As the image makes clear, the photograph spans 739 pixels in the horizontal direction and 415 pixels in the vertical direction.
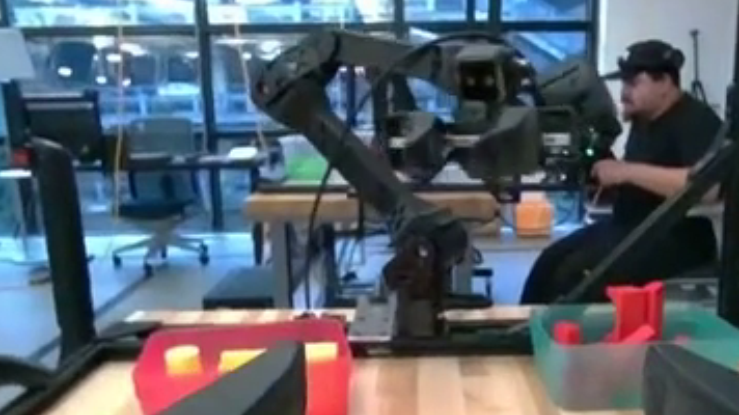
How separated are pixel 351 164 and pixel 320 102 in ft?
0.266

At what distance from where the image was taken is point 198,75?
13.339 feet

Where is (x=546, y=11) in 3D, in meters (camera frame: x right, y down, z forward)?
(1.031, -1.129, 3.910)

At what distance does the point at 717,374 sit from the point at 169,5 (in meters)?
4.283

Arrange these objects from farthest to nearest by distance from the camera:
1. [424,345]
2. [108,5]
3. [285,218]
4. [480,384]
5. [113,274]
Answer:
[108,5] → [113,274] → [285,218] → [424,345] → [480,384]

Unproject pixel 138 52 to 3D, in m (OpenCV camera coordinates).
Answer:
(-1.325, -0.883, 4.054)

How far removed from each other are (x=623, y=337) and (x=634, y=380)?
97 millimetres

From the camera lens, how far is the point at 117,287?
3.508 meters

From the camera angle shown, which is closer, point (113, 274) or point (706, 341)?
point (706, 341)

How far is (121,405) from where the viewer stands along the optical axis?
2.176 feet

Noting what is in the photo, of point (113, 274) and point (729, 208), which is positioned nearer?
point (729, 208)

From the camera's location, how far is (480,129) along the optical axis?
633 mm

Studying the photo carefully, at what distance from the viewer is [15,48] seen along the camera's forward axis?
379.7 centimetres

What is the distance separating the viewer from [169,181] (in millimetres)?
4015

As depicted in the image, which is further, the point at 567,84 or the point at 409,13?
the point at 409,13

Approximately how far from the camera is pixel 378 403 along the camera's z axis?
639 millimetres

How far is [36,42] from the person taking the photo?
4.061 metres

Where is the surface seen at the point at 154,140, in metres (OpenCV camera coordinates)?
(-1.202, -0.372, 3.924)

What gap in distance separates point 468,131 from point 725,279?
0.350 metres

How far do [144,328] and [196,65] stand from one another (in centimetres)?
344.8

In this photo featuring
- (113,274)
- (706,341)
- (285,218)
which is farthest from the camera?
(113,274)

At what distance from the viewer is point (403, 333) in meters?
0.779

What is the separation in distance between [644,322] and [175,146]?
140.62 inches
